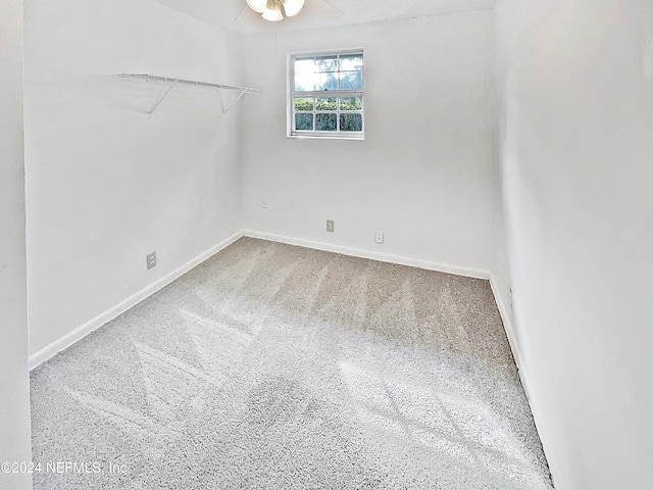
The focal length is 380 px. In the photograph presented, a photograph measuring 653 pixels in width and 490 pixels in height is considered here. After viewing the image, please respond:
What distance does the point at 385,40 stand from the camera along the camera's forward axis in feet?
10.6

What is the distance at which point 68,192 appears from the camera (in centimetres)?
217

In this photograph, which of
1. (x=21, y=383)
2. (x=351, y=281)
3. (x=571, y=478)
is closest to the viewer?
(x=21, y=383)

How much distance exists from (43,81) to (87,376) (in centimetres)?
155

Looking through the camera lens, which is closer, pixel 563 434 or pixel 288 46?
pixel 563 434

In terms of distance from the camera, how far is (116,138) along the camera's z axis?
2.46 m

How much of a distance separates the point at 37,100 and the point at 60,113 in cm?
14

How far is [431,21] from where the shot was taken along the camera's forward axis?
3.06 m

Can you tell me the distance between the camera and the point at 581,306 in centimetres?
114

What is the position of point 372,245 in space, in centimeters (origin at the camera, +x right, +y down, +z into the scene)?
(45, 0, 369)

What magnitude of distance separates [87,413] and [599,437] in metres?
1.96

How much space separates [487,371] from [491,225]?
1.50 metres

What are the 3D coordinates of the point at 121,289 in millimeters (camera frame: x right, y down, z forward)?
(-1436, 312, 2648)

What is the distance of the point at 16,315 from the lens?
0.79 m

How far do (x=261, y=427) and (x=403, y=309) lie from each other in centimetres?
141

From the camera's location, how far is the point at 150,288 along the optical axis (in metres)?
2.91

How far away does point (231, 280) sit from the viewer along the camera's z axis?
10.4 feet

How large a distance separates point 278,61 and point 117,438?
3374mm

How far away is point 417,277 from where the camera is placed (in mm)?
3305

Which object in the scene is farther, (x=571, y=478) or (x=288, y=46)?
(x=288, y=46)

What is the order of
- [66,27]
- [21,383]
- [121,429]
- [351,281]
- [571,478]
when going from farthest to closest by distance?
[351,281] > [66,27] > [121,429] > [571,478] > [21,383]

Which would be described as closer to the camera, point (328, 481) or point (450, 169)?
point (328, 481)

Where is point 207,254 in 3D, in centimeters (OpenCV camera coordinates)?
(-115, 9, 364)
